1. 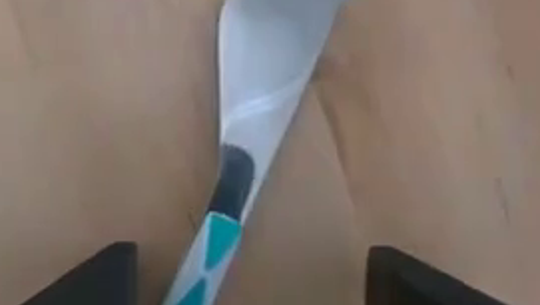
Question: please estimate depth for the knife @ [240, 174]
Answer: Depth: 4.3 inches.

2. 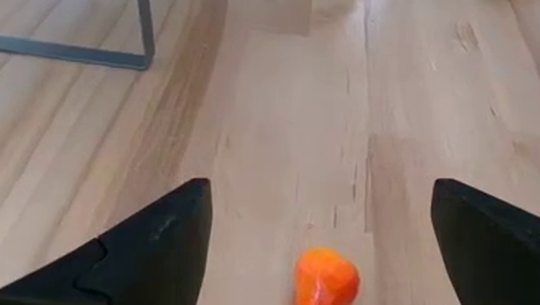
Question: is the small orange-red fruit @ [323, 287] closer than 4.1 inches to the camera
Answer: nope

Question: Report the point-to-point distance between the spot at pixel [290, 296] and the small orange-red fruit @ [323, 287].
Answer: Just about 1.0 inches.

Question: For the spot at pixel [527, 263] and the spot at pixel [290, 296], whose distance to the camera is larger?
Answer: The spot at pixel [290, 296].

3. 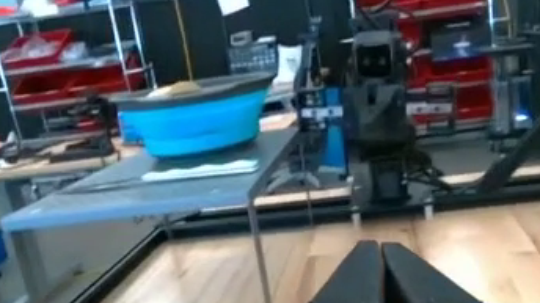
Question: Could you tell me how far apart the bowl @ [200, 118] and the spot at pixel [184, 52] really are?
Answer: About 163.2 inches apart.

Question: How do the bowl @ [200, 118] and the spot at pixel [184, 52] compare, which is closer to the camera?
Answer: The bowl @ [200, 118], it seems.

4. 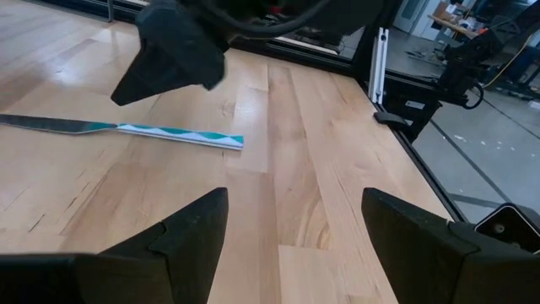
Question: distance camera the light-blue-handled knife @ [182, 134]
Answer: Estimated at 10.8 inches.

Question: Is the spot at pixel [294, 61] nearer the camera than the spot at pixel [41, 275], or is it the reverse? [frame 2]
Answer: The spot at pixel [41, 275], I think.

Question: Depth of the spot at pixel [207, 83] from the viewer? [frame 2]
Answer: It's about 13.0 inches away.

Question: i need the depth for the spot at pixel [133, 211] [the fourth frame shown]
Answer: About 7.8 inches.

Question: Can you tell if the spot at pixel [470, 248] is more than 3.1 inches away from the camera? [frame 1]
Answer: yep

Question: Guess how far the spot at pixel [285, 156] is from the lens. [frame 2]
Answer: 11.4 inches.

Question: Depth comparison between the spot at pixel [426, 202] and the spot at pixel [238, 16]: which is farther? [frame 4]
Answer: My answer is the spot at pixel [426, 202].

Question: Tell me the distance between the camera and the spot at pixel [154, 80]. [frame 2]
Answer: It's 13.0 inches away.

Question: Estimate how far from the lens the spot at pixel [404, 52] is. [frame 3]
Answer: Roughly 22.9 inches.

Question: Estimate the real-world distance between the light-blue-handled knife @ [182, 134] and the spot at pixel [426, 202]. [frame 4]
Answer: Close to 10.7 inches.

